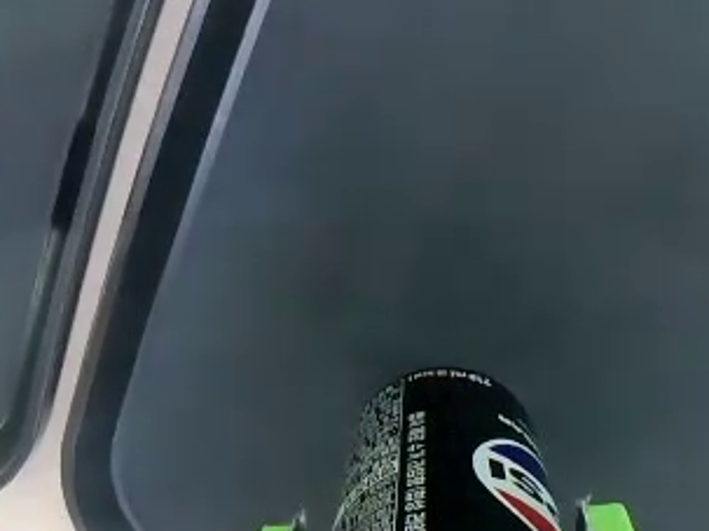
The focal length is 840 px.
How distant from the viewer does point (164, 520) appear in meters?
0.27

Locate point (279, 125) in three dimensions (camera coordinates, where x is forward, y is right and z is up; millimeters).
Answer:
(234, -21, 39)

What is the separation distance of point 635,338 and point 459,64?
9.9cm

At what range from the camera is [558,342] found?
250 mm

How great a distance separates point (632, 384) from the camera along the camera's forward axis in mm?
253

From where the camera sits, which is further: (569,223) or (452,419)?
(569,223)

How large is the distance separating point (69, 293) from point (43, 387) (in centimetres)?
3.3

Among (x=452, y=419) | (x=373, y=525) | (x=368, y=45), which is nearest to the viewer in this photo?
(x=373, y=525)

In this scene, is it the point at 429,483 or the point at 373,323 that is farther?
the point at 373,323

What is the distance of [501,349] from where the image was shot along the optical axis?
0.824ft

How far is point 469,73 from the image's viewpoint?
22.8cm

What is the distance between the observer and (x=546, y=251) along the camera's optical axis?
24.2 cm

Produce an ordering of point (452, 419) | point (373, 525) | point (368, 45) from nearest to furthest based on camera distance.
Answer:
point (373, 525), point (452, 419), point (368, 45)

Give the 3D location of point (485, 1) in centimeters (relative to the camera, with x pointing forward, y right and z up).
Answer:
(22.2, 3.5, 7.3)

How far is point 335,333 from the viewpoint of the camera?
0.25m

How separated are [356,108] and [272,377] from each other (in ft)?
0.28

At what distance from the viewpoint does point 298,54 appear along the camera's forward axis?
0.23m

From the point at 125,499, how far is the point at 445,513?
170 mm

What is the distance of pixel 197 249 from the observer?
24.5 centimetres

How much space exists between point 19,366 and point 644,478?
0.685 ft

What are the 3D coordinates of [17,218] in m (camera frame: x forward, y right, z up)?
(0.244, -0.103, 0.015)

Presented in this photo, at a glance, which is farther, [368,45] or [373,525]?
[368,45]

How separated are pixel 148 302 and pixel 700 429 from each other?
0.594 ft
